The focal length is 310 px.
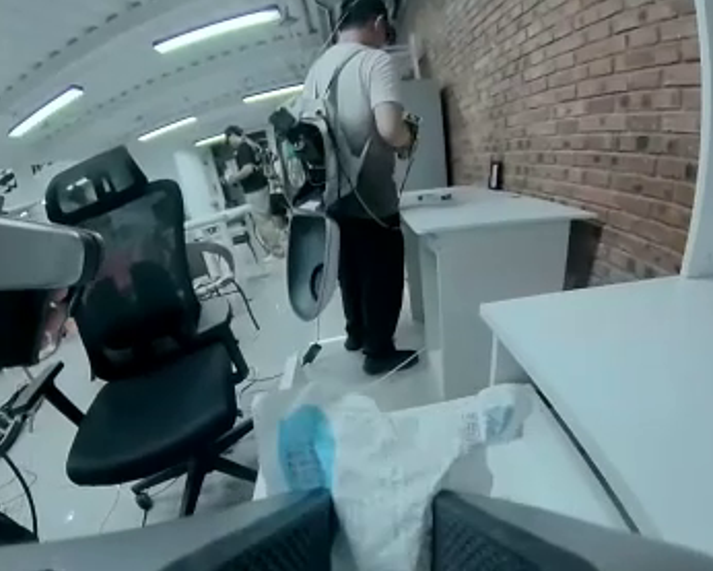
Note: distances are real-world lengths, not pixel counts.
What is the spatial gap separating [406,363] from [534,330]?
130.4 cm

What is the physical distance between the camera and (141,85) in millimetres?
3511

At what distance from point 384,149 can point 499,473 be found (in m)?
1.114

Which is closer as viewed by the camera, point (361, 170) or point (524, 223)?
point (524, 223)

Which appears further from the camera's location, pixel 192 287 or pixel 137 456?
pixel 192 287

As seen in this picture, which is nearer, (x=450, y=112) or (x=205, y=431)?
(x=205, y=431)

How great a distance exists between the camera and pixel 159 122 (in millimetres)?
3820

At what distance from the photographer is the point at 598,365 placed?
229 millimetres

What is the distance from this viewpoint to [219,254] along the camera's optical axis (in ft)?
6.992

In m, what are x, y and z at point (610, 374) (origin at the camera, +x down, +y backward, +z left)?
(0.071, -0.216, -0.222)

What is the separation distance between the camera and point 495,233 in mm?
895

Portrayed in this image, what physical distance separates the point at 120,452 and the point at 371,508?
0.840 m

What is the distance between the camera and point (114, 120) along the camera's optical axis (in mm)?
3687

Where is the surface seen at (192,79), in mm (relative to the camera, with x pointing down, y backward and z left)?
(-2812, -3669, 2191)

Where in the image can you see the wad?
(380, 481)

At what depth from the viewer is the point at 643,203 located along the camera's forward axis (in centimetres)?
67.3

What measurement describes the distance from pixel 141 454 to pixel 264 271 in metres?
2.958

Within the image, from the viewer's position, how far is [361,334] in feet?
5.529
